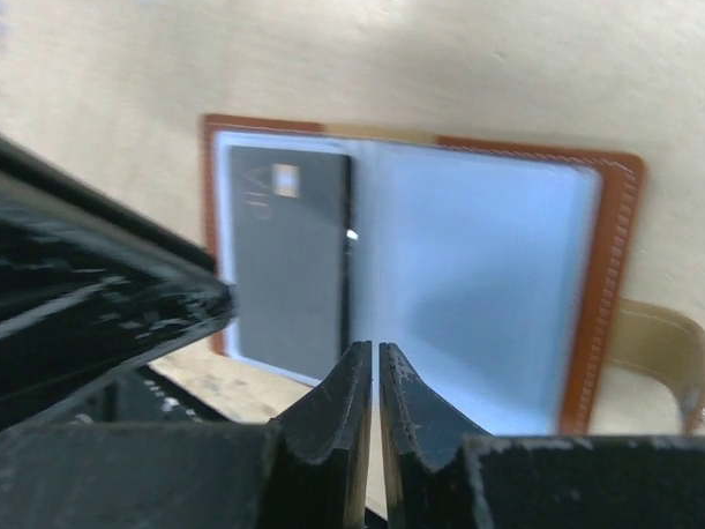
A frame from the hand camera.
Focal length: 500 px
Query: Quick one: depth of the point at (592, 289)?
[A] 13.7 cm
[B] 38.9 cm
[C] 23.1 cm
[D] 8.1 cm
Result: A
Query: checking depth order, the point at (79, 59) or the point at (67, 272) nearer the camera?
[A] the point at (79, 59)
[B] the point at (67, 272)
Result: B
Query: Pick the farther one: the point at (338, 461) or the point at (402, 146).
[A] the point at (402, 146)
[B] the point at (338, 461)
Result: A
Query: what is distance of the point at (184, 305) to the camera
[A] 25.7 cm
[B] 2.8 cm
[C] 12.3 cm
[D] 5.8 cm
Result: C
Query: Where along the depth axis is the point at (668, 382), counting from the camera?
[A] 6.7 cm
[B] 58.0 cm
[C] 28.2 cm
[D] 13.7 cm
Result: D
